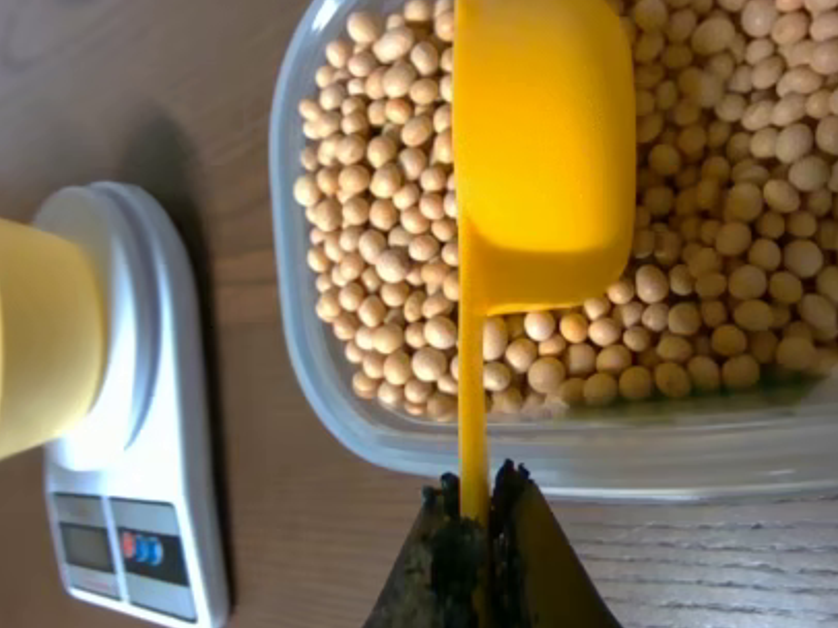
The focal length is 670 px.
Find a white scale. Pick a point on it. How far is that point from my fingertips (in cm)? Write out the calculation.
Where the fingertips would meet: at (462, 548), depth ≈ 9.5 cm
White scale: at (129, 467), depth ≈ 31.9 cm
Ahead = object depth − fingertip depth = 31.9 − 9.5 = 22.4 cm
Right of the fingertips ≈ -16.0 cm
Down from the fingertips ≈ 4.5 cm
Total distance = √(ahead² + right² + down²) = √(22.4² + (-16.0)² + 4.5²) = 27.9 cm
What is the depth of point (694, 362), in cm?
12.7
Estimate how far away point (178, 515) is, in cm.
29.5
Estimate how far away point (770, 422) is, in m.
0.102
